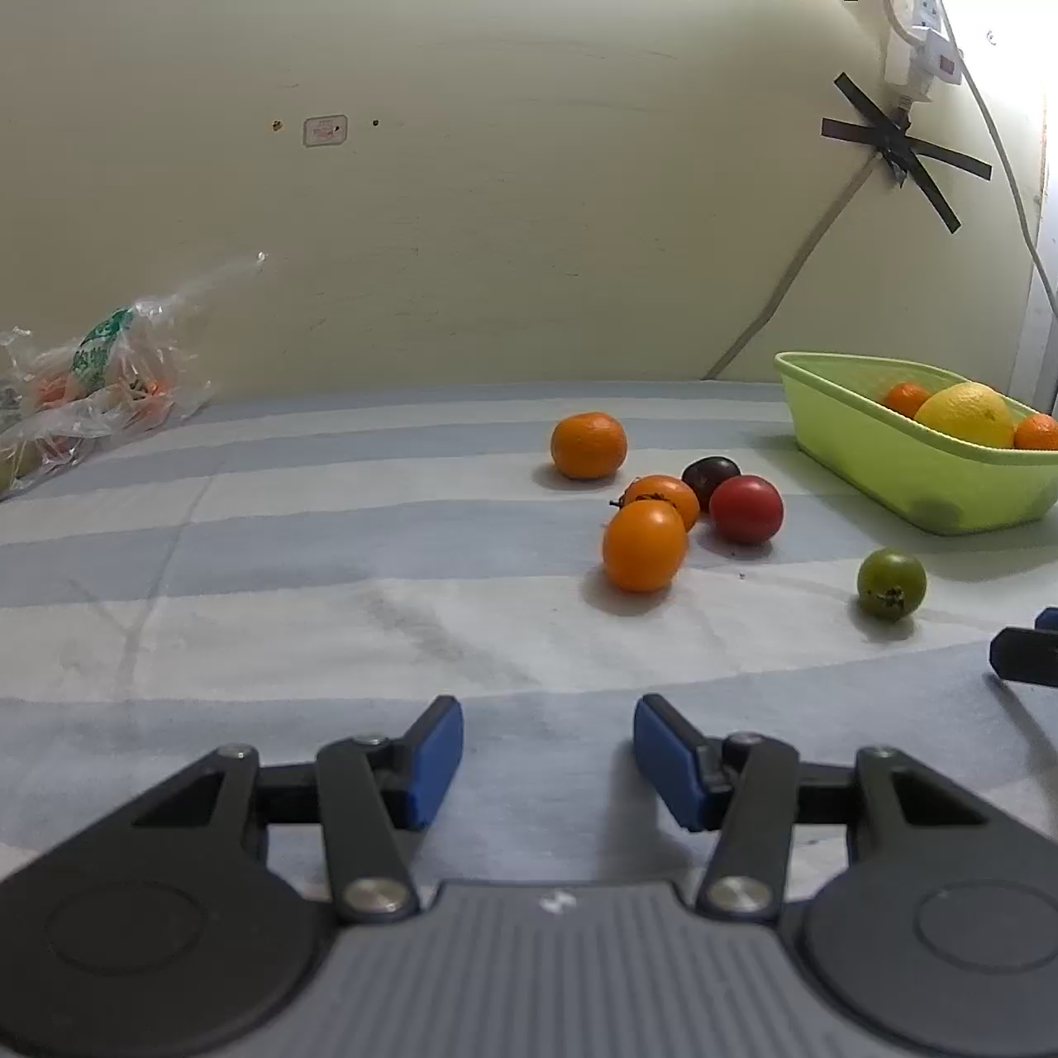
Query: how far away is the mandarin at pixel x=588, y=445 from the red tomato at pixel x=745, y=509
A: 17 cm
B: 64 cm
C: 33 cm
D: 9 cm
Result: D
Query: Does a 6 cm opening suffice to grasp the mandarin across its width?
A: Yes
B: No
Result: A
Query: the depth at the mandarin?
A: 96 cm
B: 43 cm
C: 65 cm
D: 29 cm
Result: D
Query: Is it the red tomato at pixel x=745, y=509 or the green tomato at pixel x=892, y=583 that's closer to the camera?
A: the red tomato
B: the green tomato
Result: B
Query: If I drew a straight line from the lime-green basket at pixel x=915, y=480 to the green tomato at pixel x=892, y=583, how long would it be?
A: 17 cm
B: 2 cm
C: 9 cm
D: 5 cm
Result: C
